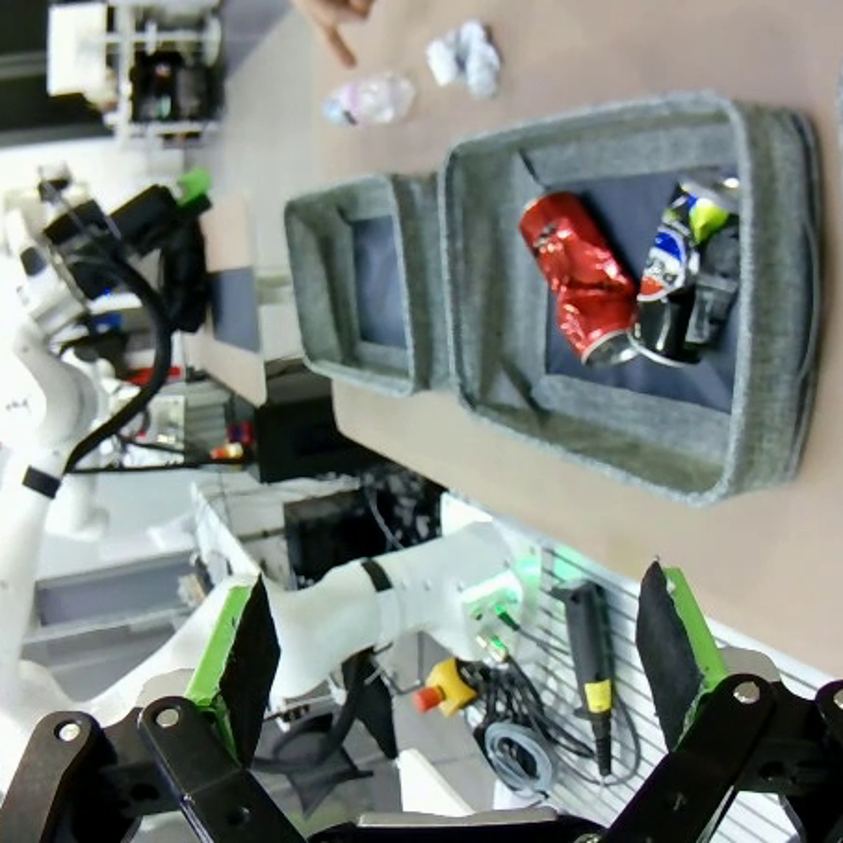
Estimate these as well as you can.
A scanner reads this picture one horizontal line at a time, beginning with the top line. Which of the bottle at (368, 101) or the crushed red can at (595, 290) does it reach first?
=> The bottle.
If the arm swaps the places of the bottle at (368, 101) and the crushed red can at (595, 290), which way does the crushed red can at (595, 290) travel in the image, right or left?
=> Left.
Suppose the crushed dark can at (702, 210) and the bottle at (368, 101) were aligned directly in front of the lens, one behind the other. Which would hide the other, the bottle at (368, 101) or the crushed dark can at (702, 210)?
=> The crushed dark can.
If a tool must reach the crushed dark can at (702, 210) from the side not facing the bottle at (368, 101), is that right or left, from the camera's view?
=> Right.
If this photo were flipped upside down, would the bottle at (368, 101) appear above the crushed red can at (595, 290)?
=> No.
